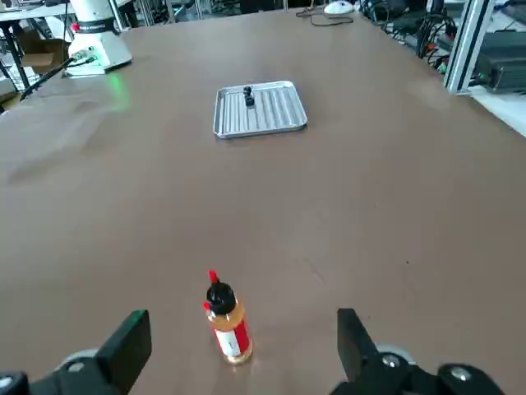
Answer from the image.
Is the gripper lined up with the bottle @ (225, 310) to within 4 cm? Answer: no
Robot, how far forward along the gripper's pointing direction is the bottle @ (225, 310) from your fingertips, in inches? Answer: 3.9 in
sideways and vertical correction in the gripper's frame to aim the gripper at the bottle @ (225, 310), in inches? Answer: 0.9 in left / 1.9 in down
